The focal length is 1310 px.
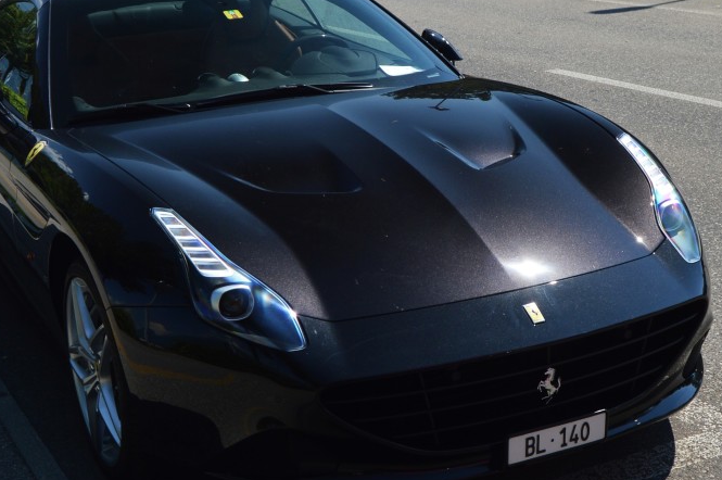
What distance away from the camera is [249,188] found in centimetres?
382

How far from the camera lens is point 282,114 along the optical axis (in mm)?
4443

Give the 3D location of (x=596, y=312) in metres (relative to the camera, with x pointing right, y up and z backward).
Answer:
(0.62, -0.19, -3.44)

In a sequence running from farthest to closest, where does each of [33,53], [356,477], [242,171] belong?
[33,53], [242,171], [356,477]

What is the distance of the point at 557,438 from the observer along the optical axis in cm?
341

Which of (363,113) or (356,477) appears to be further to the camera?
(363,113)

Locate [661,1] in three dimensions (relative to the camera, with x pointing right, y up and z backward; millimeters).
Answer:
(3671, 2909, -15936)

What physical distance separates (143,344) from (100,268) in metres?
0.34

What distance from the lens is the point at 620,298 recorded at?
138 inches

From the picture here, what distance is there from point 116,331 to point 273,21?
186 cm

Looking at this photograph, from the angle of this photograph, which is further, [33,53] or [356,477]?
[33,53]

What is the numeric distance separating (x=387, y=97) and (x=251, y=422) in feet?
5.45

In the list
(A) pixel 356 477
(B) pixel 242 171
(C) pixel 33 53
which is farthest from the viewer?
(C) pixel 33 53

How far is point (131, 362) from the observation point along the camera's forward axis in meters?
3.54

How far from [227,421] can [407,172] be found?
0.98 metres

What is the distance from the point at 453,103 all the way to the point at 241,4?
1.04 meters

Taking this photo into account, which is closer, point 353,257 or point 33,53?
point 353,257

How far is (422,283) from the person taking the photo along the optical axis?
3.42 meters

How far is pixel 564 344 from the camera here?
11.1ft

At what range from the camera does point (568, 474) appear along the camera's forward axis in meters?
3.87

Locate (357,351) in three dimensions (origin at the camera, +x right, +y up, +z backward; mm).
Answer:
(-8, -276, -3263)

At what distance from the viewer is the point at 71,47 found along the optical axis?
479 cm

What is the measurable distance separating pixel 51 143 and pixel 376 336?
166 cm
